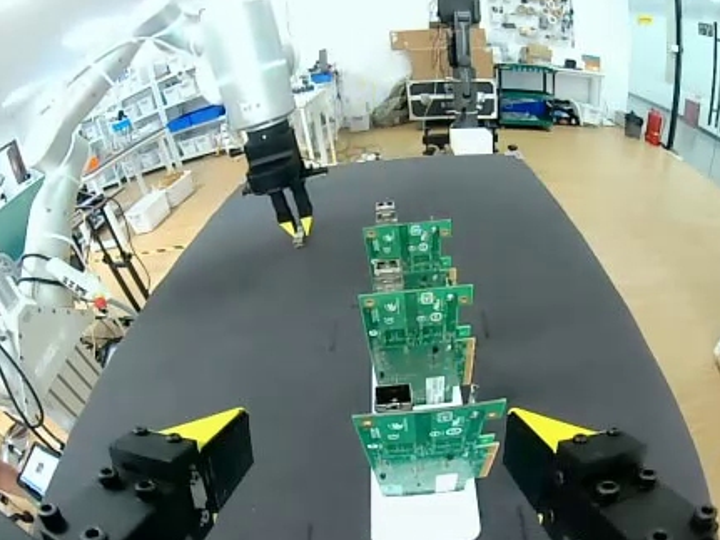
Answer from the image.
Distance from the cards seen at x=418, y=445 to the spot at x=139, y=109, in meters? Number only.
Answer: 5.807
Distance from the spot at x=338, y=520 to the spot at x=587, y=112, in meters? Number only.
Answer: 4.572
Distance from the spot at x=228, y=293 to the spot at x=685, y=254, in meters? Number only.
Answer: 2.230
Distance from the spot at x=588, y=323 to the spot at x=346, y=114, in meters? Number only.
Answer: 3.895
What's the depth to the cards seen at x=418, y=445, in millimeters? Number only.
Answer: 150
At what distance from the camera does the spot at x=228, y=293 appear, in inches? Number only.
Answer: 18.9
